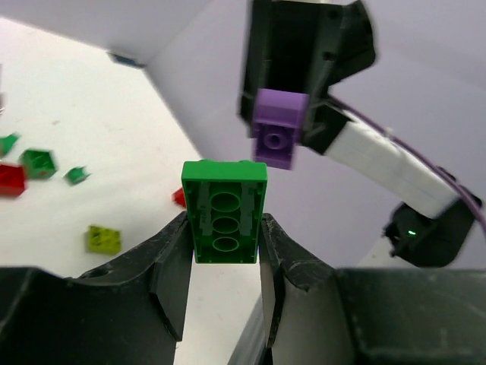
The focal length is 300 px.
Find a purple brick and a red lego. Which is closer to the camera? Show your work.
Purple brick: at (281, 110), depth: about 19.8 cm
Red lego: at (12, 175), depth: about 34.8 cm
Compare the depths: 19.8 < 34.8
Answer: purple brick
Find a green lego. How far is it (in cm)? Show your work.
Location: (223, 192)
Endpoints: (187, 211), (262, 211)
Span in the image = 262 - 187 = 75 px
Real span: about 3.0 cm
Depth = focal length * real span / span in the image = 300 * 3.0 / 75 = 12.0 cm
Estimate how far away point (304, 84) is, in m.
0.273
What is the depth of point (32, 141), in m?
0.419
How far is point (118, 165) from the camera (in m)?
0.538
